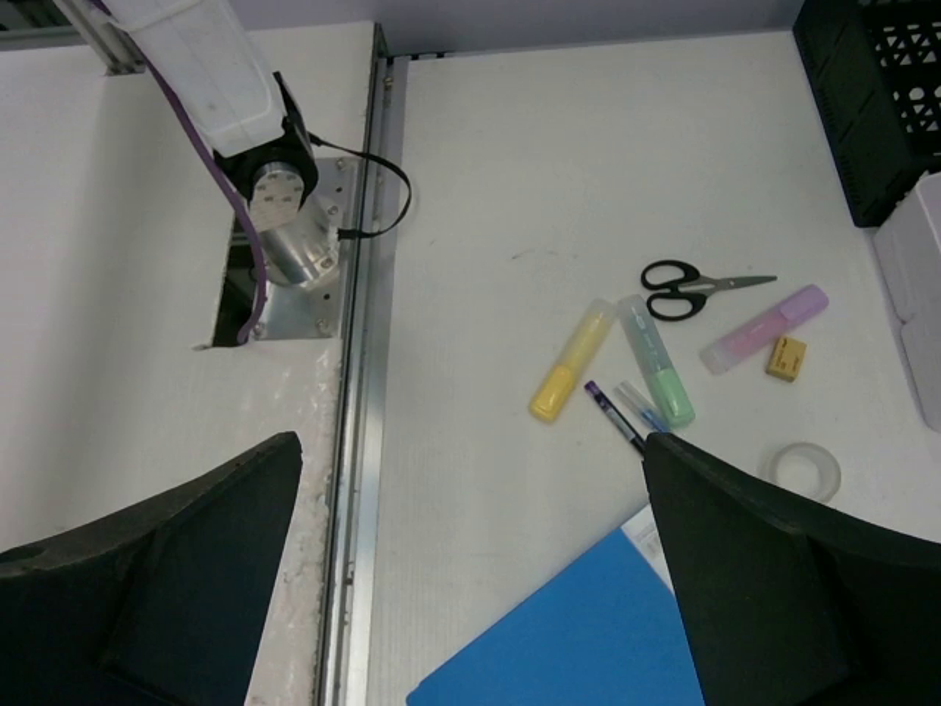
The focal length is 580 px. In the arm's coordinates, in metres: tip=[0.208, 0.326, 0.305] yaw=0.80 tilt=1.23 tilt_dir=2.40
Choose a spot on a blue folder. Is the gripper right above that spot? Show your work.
Blue folder: pixel (596, 639)
Going straight down, the gripper lands at: (511, 545)
Error right in the picture ≈ 0.058 m
Error up in the picture ≈ -0.065 m
Picture right, in the arm's axes = (cos(yaw), sin(yaw)) = (cos(0.80), sin(0.80)) = (0.697, 0.717)
Picture up, in the arm's axes = (-sin(yaw), cos(yaw)) = (-0.717, 0.697)
Move = error right × picture right + error up × picture up = 0.058 × (0.697, 0.717) + (-0.065) × (-0.717, 0.697) = (0.087, -0.004) m
Target = tip + move = (0.208, 0.326) + (0.087, -0.004) = (0.295, 0.322) m
Length of the move = √(0.087² + (-0.004)²) = 0.087 m
Lined up (within 0.02 m)? 0.087 ≥ 0.02, so no
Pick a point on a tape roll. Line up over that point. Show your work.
Tape roll: pixel (828, 469)
Going straight down, the gripper lands at: (511, 545)
Error right in the picture ≈ 0.243 m
Error up in the picture ≈ 0.049 m
Picture right, in the arm's axes = (cos(yaw), sin(yaw)) = (cos(0.80), sin(0.80)) = (0.697, 0.717)
Picture up, in the arm's axes = (-sin(yaw), cos(yaw)) = (-0.717, 0.697)
Move = error right × picture right + error up × picture up = 0.243 × (0.697, 0.717) + 0.049 × (-0.717, 0.697) = (0.134, 0.208) m
Target = tip + move = (0.208, 0.326) + (0.134, 0.208) = (0.342, 0.534) m
Length of the move = √(0.134² + 0.208²) = 0.247 m
Lined up before the move (within 0.02 m)? 0.247 ≥ 0.02, so no
